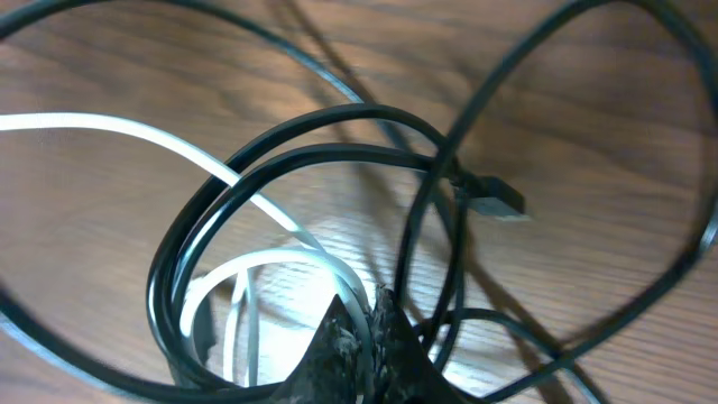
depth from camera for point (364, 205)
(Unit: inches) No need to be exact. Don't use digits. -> Seven inches.
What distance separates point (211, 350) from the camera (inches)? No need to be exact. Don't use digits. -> Seven inches.
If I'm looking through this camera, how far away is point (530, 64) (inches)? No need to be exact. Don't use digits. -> Six inches.
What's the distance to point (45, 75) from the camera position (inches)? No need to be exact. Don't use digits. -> Nine inches.
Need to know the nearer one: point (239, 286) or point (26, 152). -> Point (239, 286).
